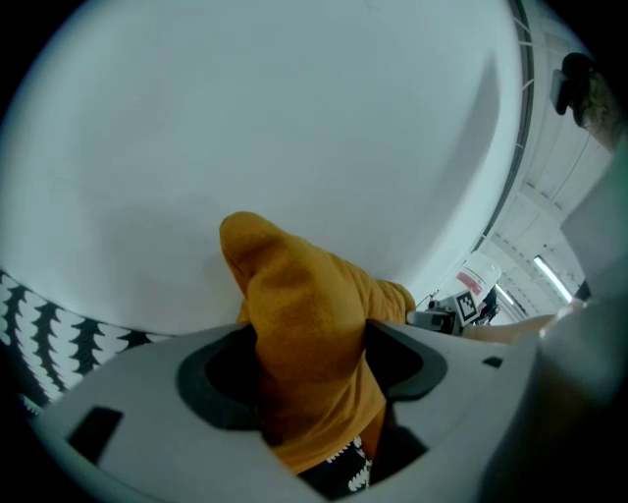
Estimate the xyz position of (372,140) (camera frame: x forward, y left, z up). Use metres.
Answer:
(0.105, -0.050, 0.095)

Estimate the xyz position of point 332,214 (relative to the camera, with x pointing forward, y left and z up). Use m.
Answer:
(0.132, -0.016, 0.033)

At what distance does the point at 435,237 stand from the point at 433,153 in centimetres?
24.2

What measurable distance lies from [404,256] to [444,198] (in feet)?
0.464

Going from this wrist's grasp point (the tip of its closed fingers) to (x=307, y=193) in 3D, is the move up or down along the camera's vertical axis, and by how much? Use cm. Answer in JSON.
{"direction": "up", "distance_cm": 9.8}

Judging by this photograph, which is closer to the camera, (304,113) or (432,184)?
(304,113)

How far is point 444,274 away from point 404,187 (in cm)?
123.2

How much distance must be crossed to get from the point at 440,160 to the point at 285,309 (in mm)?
270

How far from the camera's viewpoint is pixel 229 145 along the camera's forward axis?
0.226ft

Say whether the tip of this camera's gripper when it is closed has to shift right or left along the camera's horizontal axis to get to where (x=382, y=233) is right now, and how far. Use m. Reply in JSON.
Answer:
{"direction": "right", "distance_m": 0.080}

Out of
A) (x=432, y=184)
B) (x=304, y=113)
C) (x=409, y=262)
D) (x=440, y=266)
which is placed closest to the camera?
(x=304, y=113)

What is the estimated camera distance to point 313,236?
5.37 inches

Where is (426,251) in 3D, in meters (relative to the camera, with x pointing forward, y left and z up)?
(0.331, -0.290, 0.001)

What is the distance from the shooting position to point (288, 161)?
9.1 centimetres

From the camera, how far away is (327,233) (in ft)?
0.465

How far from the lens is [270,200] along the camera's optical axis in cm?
10.1

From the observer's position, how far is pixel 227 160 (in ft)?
0.240

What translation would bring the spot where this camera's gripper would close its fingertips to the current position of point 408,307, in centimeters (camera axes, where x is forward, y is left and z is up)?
(7.9, -13.1, -2.9)

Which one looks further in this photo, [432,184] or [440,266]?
[440,266]

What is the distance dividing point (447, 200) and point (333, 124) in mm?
311

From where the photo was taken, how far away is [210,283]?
113mm

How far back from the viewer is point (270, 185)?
0.310ft

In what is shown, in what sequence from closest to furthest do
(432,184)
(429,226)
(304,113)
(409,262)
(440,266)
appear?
(304,113), (432,184), (429,226), (409,262), (440,266)

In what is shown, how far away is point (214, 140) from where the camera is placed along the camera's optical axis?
0.063m

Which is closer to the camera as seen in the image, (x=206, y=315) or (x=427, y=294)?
(x=206, y=315)

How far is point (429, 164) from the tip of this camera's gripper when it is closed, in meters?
0.228

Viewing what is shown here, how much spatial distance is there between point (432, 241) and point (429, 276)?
1.447 ft
